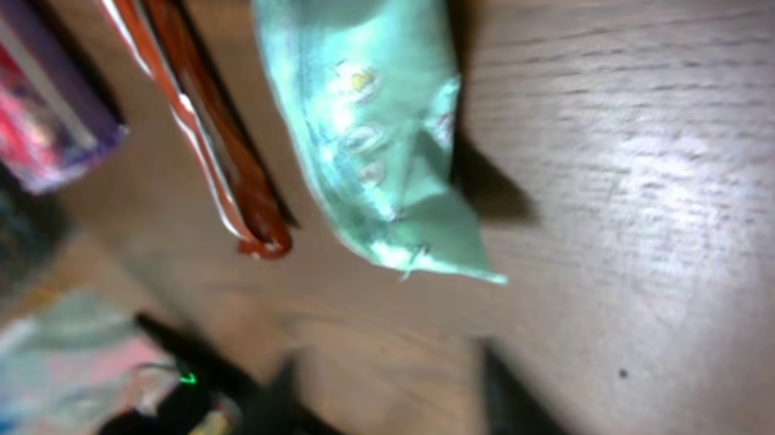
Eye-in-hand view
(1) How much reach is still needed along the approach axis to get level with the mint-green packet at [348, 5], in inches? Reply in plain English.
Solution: The remaining forward travel before the fingers are even with the mint-green packet at [348, 5] is 2.5 inches.
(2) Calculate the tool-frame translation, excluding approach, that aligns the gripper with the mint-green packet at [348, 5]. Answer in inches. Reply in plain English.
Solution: The alignment correction needed for the mint-green packet at [348, 5] in the end effector's frame is 0.3 inches left and 2.6 inches up.
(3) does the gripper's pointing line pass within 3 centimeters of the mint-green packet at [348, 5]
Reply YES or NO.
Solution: NO
